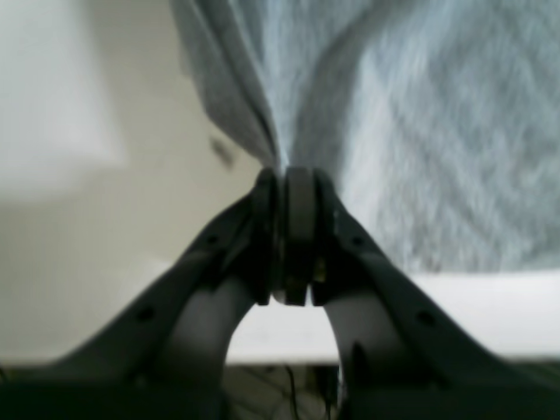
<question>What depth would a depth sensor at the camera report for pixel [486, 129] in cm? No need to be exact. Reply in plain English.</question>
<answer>Depth: 14 centimetres.</answer>
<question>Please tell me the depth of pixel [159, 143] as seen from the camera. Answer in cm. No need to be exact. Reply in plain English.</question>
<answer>About 14 centimetres from the camera.</answer>
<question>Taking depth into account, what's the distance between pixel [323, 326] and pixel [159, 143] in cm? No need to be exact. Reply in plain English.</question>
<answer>Roughly 11 centimetres in a straight line.</answer>
